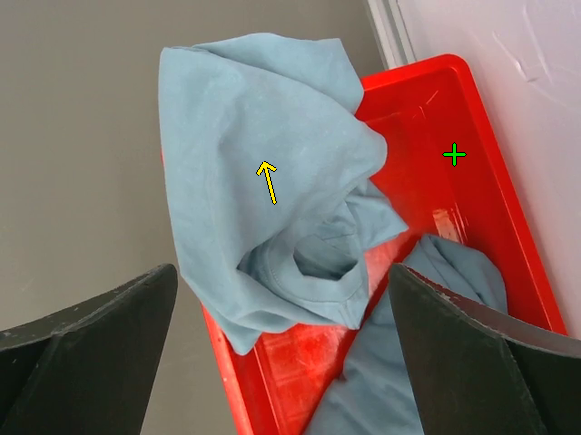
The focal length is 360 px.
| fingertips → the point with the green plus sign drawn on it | 0.286 m |
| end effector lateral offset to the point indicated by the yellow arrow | 0.017 m left |
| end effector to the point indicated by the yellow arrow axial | 0.134 m |
